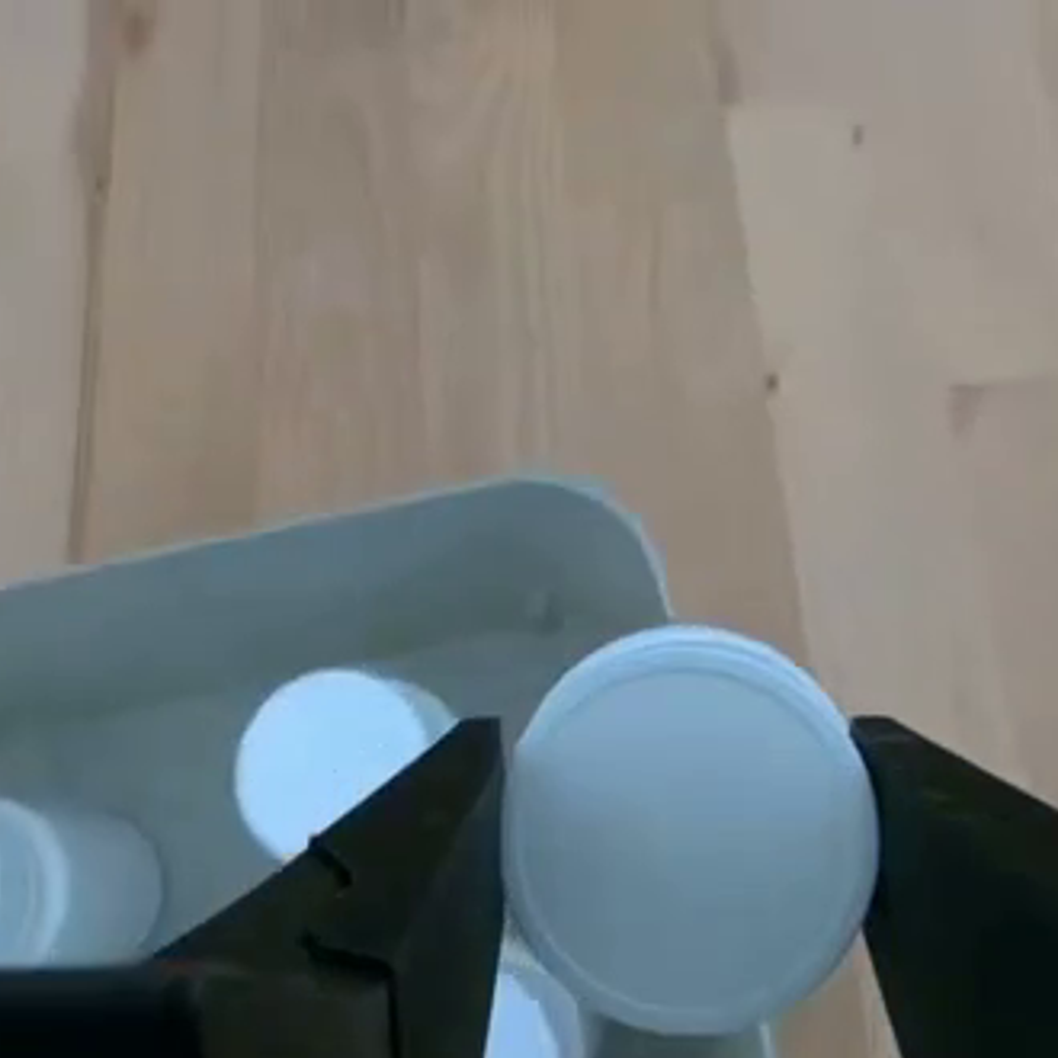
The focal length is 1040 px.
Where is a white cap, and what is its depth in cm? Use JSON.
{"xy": [687, 851], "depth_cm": 9.3}
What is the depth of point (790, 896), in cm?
9.1
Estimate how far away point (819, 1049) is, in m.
0.231
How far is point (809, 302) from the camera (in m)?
0.287
